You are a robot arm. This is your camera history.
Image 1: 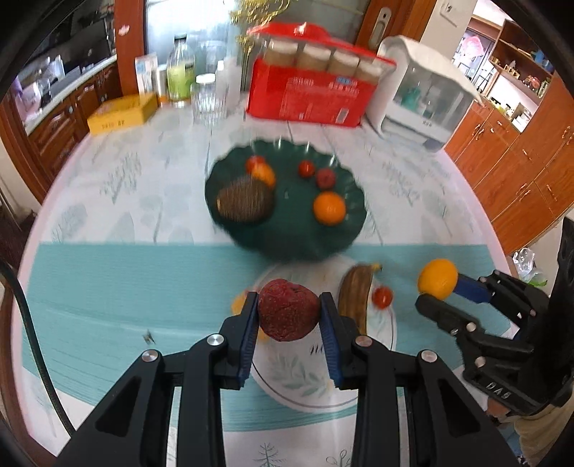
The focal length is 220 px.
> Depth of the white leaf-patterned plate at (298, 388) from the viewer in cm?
~20.6 centimetres
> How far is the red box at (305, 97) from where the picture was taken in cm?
~39.2 centimetres
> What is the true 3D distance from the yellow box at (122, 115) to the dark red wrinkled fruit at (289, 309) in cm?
~56.0 centimetres
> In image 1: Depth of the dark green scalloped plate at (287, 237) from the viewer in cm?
~29.4 centimetres
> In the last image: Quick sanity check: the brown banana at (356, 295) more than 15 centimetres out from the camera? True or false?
true
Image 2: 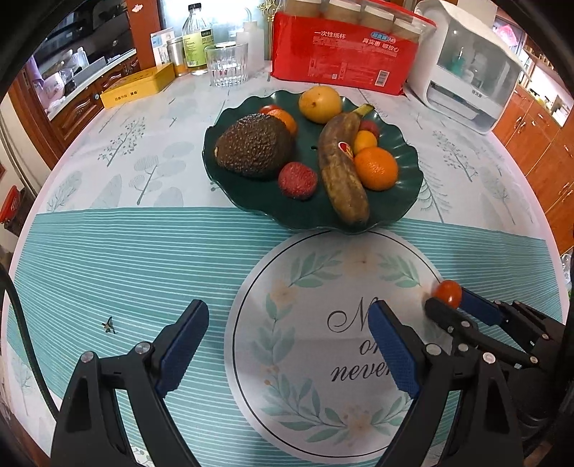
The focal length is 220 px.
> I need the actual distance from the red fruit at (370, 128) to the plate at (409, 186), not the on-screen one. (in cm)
~8.7 centimetres
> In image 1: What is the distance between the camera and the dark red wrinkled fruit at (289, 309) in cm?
~10.2 centimetres
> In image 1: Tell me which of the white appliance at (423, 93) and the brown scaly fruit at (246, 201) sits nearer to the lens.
the brown scaly fruit
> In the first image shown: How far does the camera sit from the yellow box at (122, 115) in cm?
~34.3 centimetres
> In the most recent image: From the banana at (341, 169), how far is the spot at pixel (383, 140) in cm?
~12.6 centimetres
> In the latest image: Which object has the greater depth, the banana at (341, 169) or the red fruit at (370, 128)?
the red fruit
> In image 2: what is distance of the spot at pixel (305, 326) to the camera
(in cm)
~15.1 centimetres
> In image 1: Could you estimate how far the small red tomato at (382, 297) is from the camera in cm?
~25.5 centimetres
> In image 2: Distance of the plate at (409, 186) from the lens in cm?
~19.4 centimetres
